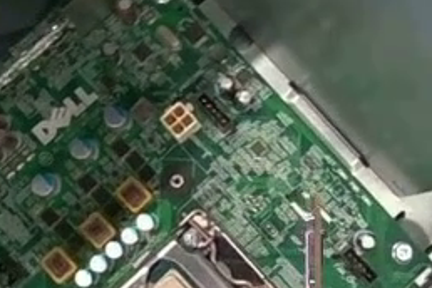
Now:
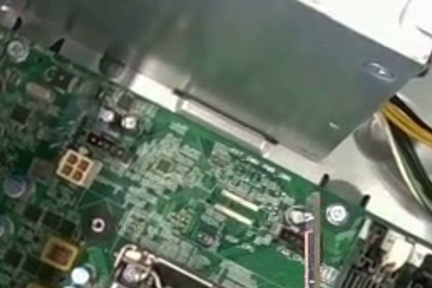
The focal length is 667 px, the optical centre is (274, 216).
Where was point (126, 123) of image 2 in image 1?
[240, 96]
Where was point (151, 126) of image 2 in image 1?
[260, 107]
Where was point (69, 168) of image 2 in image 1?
[173, 118]
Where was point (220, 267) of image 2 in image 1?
[275, 262]
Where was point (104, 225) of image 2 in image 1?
[182, 183]
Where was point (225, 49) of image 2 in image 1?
[388, 64]
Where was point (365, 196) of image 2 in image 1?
out of view
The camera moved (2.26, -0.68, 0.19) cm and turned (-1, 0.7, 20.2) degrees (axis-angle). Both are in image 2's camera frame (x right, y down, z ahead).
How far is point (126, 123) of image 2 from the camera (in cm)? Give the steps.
Same point in image 1: (240, 96)
Lens distortion: small
Without the rotation = (240, 96) rotated by (1, -0.7, -20.2) degrees = (190, 105)
Parallax in x = 190 - 126 = 64 px
Pixels from centre = 190 - 274 = -84 px
Depth = (focal length * move right - pixels from centre * move ahead) / parallax = (667 * 2.26 - (-84) * 0.19) / 64 = (1507.42 - (-15.96)) / 64 = 1523.38 / 64 = 23.8 cm
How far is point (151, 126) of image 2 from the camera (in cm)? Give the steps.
Same point in image 1: (260, 107)
Lens distortion: small
Without the rotation = (260, 107) rotated by (1, -0.7, -20.2) degrees = (213, 108)
Parallax in x = 213 - 151 = 62 px
Pixels from centre = 213 - 274 = -61 px
Depth = (focal length * move right - pixels from centre * move ahead) / parallax = (667 * 2.26 - (-61) * 0.19) / 62 = (1507.42 - (-11.59)) / 62 = 1519.01 / 62 = 24.5 cm
